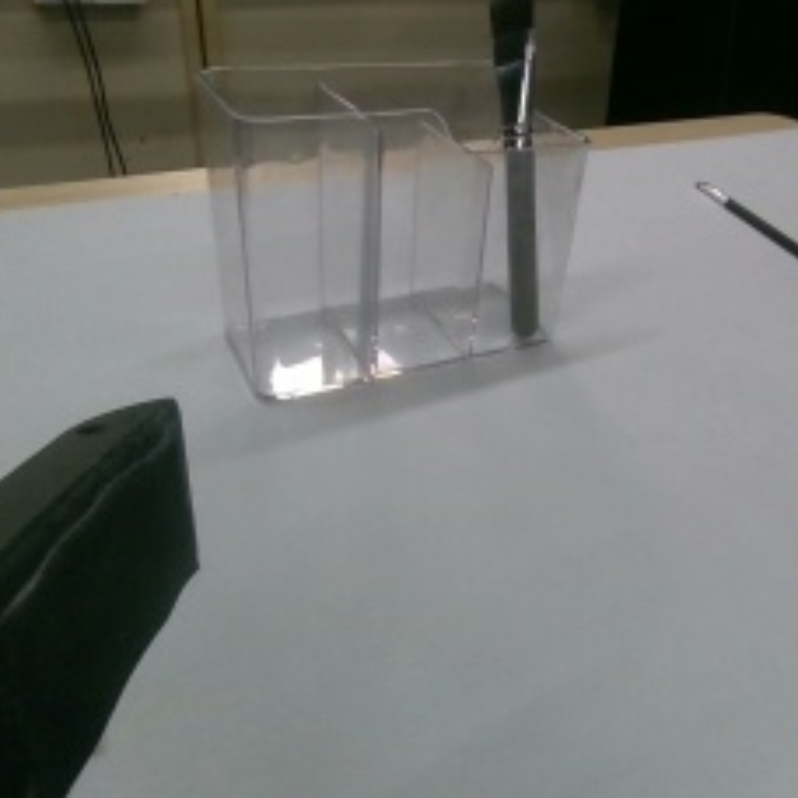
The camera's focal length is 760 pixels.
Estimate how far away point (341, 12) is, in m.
1.494
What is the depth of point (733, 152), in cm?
57.2
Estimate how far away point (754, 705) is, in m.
0.189
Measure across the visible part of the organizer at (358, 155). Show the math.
Actual span ~ 11.2 cm
Opposite edges: (389, 68), (414, 368)
Span in pixels = sqrt((414 - 389)**2 + (368 - 68)**2) = 301 px
